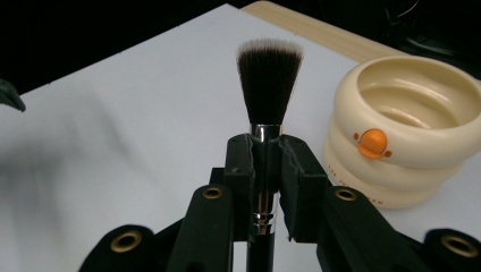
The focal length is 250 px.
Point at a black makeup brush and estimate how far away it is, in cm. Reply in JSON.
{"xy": [269, 58], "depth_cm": 8.1}
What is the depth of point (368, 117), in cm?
16.5
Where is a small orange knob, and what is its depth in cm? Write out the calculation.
Position in the image: (373, 142)
Opposite edges: (372, 129), (372, 158)
Apparent size = 158 − 129 = 29 px
Real size ≈ 2.0 cm
Depth = focal length × real size ÷ apparent size = 250 × 2.0 ÷ 29 = 17.2 cm
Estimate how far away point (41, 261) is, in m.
0.228
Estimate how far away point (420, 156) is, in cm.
15.6
